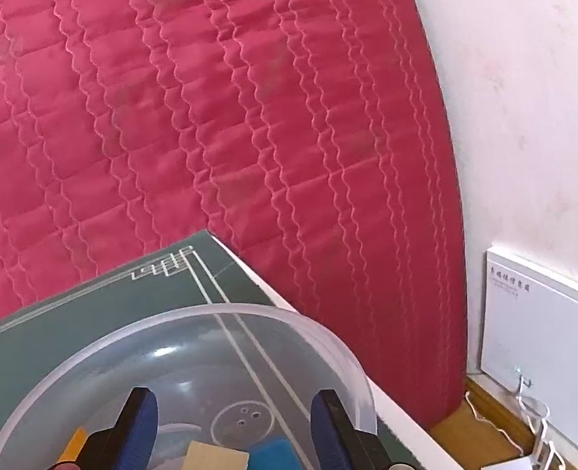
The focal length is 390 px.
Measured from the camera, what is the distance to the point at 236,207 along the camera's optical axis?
55.6 cm

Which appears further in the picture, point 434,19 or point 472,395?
point 472,395

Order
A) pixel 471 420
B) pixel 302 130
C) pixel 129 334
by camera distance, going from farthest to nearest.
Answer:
pixel 471 420 > pixel 302 130 > pixel 129 334

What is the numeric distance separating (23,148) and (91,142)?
0.095m

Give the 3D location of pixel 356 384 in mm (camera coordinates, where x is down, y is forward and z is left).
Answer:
(68, 171, -33)

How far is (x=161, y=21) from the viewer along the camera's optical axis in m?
0.459

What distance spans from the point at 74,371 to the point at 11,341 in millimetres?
218

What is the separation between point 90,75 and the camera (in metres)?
0.436

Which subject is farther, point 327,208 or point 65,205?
point 327,208

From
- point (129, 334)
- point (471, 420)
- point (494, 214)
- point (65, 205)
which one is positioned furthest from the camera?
point (471, 420)

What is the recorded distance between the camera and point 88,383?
0.233 m

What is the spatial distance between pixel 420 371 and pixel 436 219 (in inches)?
13.35

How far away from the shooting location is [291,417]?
20.0 centimetres

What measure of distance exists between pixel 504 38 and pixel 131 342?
2.240 ft

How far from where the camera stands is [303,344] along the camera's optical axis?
0.225 metres

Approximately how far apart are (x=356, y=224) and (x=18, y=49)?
572mm

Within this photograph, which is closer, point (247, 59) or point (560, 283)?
point (247, 59)

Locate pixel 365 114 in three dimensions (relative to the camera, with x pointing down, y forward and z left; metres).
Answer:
(-0.197, 0.610, -0.128)

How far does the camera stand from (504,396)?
0.784 m

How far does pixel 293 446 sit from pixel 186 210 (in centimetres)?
40.4

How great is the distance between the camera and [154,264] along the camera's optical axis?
470 mm

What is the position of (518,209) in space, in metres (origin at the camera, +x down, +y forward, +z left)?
(-0.063, 0.642, -0.431)

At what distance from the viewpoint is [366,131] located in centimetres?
61.6
